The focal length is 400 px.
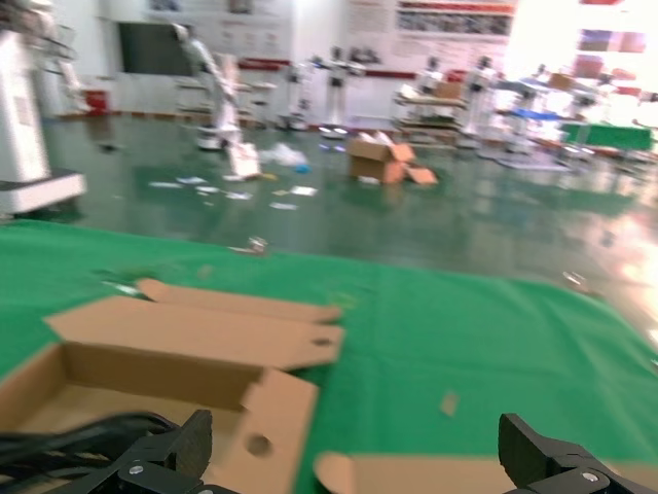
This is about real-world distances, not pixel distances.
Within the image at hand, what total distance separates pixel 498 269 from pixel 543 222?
105.2 cm

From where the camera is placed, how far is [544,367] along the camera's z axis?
49.2 centimetres

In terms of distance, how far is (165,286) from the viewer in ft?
2.024

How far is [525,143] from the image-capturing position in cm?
502.8

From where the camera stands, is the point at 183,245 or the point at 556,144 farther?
the point at 556,144

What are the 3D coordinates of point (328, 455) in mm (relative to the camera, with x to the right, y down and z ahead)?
(-2, 183, 356)

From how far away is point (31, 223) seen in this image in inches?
31.29

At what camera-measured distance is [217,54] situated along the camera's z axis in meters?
4.889

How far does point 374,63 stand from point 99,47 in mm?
3783

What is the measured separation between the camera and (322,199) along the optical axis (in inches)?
137.39

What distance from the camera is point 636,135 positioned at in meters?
4.583

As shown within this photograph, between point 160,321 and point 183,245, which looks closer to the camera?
point 160,321

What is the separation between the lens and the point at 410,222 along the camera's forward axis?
3092 mm

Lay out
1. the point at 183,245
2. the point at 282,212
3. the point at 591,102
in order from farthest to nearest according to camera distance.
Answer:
the point at 591,102
the point at 282,212
the point at 183,245

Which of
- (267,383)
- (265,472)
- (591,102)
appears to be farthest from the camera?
(591,102)

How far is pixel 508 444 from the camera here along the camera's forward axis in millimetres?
144

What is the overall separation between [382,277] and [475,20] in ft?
18.183

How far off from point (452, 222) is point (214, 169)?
242.7 cm

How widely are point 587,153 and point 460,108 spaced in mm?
1780

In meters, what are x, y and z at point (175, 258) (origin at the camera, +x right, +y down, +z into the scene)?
(-0.276, 0.016, 0.711)

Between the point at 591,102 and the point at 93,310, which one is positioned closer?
the point at 93,310

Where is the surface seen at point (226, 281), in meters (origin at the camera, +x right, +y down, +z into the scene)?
(-0.169, 0.051, 0.652)

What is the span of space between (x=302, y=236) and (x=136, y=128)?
4.059 meters
